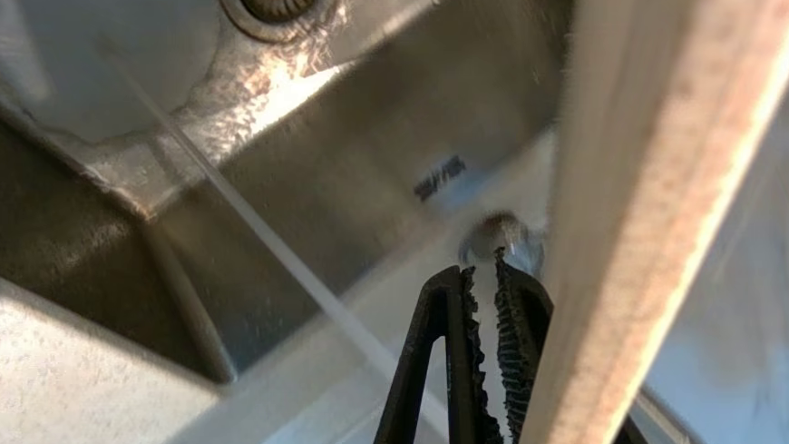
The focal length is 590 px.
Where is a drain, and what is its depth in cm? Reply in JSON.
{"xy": [273, 5], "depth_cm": 50.0}
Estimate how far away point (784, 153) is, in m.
0.563
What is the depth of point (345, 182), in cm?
53.2
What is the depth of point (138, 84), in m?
0.479
